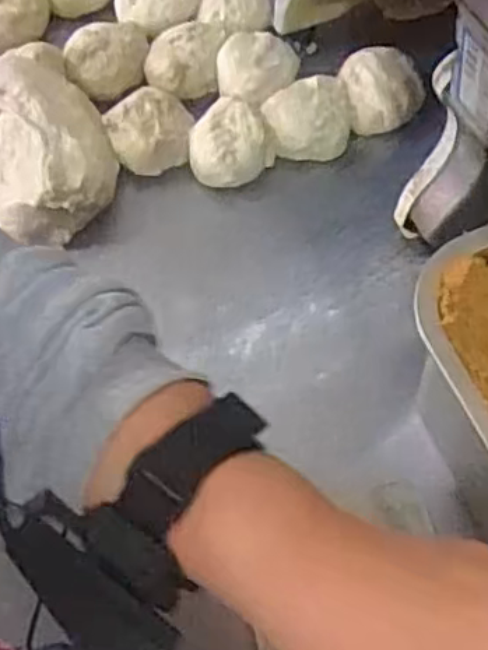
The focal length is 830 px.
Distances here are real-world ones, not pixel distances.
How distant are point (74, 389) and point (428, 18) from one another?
1.839 ft

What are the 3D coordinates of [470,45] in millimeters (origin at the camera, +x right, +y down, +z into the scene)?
(118, -145, 430)

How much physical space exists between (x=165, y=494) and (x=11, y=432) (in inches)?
2.55

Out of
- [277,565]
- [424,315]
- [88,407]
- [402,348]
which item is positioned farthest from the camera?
[402,348]

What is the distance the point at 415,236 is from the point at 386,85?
13.3 cm

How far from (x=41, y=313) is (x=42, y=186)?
0.306 m

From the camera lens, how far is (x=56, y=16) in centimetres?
73.5

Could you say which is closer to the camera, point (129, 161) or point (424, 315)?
point (424, 315)

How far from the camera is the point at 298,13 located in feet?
2.305

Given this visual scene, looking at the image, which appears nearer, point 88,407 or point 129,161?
point 88,407

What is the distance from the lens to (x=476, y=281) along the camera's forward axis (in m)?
0.475

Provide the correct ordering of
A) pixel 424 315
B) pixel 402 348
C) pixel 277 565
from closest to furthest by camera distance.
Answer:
1. pixel 277 565
2. pixel 424 315
3. pixel 402 348

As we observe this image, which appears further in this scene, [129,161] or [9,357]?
[129,161]

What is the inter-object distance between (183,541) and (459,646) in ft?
0.323

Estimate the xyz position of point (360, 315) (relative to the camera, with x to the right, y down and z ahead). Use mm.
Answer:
(87, -7, 618)

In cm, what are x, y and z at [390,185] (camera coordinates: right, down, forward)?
(11.7, -11.1, 65.6)

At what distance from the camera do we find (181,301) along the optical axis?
0.618 meters

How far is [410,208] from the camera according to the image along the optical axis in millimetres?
595

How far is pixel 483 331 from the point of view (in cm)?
47.8

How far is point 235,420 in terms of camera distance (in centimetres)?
31.5

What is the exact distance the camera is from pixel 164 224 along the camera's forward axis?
0.649 meters

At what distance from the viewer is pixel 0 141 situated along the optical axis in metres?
0.645

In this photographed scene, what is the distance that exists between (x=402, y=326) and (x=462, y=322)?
0.158 meters
